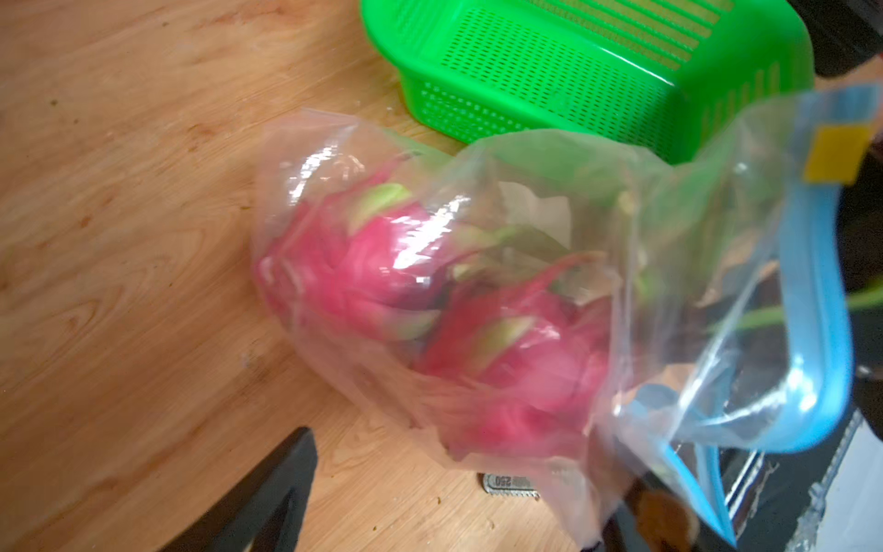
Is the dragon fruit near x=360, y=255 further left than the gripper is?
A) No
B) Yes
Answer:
B)
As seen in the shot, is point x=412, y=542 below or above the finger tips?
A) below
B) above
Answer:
A)
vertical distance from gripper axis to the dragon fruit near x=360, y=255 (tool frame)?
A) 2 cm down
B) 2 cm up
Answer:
B)
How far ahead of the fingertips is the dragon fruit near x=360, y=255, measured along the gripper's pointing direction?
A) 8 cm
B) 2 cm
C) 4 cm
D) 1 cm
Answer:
A)
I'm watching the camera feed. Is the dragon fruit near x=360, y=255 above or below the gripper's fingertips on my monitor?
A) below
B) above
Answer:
B)
